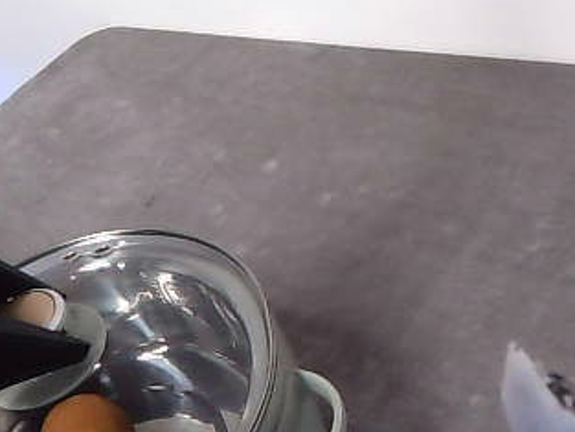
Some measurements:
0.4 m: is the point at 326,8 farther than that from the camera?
yes
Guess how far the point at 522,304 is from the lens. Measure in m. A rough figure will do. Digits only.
0.59
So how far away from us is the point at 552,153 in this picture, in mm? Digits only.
697
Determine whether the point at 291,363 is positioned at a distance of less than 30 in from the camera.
yes
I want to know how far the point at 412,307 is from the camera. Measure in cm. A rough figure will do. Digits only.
61
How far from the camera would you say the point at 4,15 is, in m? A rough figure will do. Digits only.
1.18
